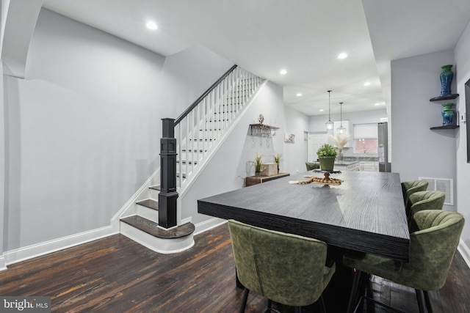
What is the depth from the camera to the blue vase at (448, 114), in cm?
294.5
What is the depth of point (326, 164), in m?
2.326
